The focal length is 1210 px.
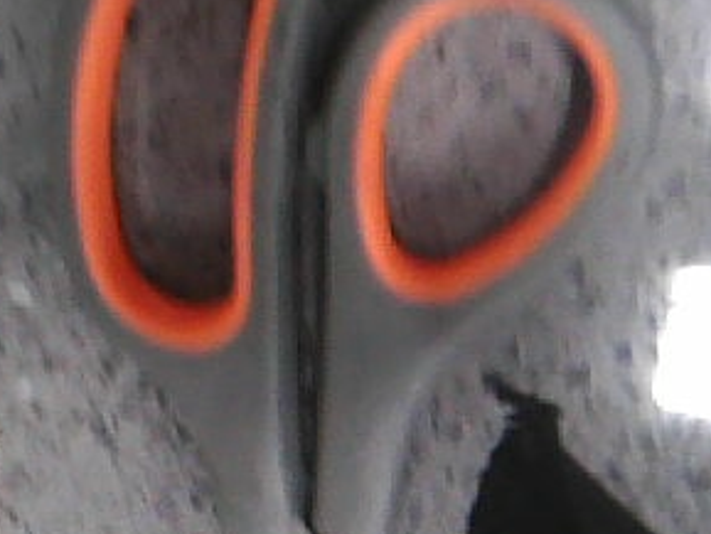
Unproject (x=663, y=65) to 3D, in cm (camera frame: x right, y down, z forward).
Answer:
(3.9, -2.6, 15.8)

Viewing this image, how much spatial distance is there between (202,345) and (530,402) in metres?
0.046

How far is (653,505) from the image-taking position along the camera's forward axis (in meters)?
0.176

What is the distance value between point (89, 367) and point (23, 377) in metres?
0.011

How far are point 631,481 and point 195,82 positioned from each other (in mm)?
82

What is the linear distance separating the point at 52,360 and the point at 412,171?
0.062 metres

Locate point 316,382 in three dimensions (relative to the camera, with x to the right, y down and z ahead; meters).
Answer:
(-0.006, 0.016, 0.173)

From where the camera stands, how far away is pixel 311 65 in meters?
0.159

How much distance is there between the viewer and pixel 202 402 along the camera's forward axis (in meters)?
0.177

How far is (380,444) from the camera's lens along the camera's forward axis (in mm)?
178

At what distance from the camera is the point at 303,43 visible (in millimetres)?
155

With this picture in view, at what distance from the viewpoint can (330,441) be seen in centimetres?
17.8

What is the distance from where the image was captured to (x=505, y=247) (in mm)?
167

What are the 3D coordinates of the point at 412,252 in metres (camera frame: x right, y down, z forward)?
(0.008, -0.002, 0.170)

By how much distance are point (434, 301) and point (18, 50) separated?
6.9 centimetres

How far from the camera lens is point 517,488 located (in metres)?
0.105

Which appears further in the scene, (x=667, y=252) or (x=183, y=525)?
(x=183, y=525)

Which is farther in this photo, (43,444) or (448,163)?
(43,444)

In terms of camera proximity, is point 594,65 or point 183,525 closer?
point 594,65

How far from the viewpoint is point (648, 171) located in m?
0.163

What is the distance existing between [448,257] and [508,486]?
0.211ft
